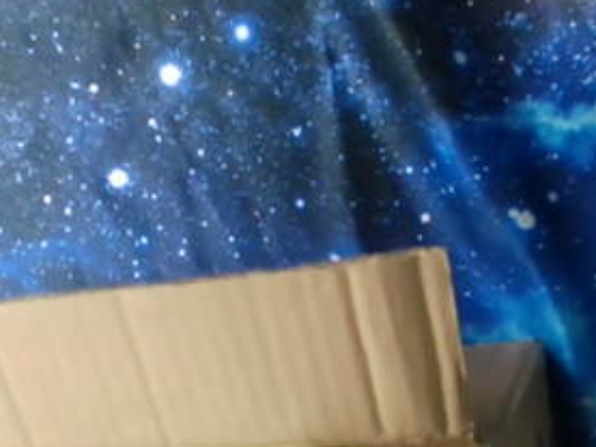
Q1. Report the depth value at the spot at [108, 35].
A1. 43.5 cm

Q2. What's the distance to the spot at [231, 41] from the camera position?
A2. 41.7 cm

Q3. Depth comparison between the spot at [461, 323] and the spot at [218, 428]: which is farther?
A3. The spot at [461, 323]

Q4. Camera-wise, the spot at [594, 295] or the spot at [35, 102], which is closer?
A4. The spot at [594, 295]

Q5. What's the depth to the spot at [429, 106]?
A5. 38.6 cm

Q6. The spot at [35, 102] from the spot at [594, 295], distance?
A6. 26.0 cm

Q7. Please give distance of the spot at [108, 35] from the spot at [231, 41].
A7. 5.8 cm

